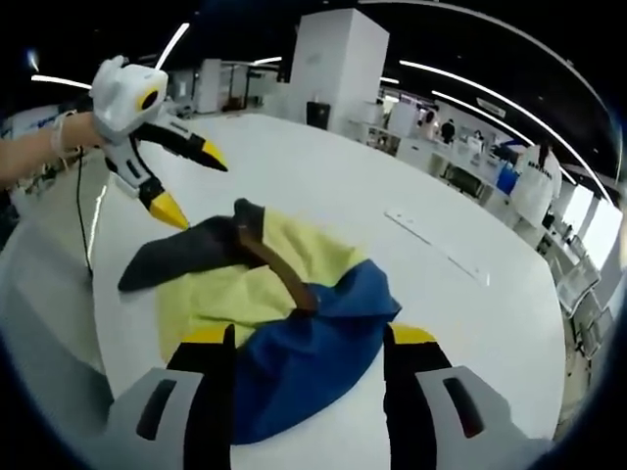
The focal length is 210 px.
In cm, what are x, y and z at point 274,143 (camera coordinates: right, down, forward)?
(-14.2, -38.2, 79.3)

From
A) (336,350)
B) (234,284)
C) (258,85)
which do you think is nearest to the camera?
(336,350)

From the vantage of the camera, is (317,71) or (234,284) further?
(317,71)

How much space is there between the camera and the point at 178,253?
0.26 meters

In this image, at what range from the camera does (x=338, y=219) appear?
408mm

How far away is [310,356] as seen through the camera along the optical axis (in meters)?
0.17

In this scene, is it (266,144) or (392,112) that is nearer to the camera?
(266,144)

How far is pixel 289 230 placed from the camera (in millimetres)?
277

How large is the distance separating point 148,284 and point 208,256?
0.10 m

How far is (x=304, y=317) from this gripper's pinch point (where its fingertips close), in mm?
80

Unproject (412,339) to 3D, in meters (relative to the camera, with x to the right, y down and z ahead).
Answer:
(0.048, 0.048, 0.079)

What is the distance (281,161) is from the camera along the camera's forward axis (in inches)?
24.56

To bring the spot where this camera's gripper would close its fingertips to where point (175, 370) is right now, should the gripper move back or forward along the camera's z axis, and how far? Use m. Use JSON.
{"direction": "back", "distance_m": 0.074}

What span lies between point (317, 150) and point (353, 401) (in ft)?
2.67

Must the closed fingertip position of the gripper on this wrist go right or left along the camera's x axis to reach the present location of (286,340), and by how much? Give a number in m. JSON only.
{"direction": "left", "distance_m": 0.032}

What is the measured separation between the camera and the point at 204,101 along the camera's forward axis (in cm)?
477.1

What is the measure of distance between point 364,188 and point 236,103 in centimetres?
669.0

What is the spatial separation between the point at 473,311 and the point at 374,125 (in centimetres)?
250.2

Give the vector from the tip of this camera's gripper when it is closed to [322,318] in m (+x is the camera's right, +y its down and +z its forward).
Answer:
(0.003, 0.030, 0.073)

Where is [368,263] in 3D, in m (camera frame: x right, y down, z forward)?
(0.071, 0.034, 0.240)

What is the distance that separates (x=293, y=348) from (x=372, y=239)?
260 millimetres

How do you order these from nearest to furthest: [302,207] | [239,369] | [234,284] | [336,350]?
[239,369] → [336,350] → [234,284] → [302,207]

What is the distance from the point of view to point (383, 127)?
2205 mm

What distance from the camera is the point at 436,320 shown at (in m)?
0.24

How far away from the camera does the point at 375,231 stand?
39.4 centimetres

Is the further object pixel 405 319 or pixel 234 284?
pixel 405 319

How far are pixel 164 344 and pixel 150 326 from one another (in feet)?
0.11
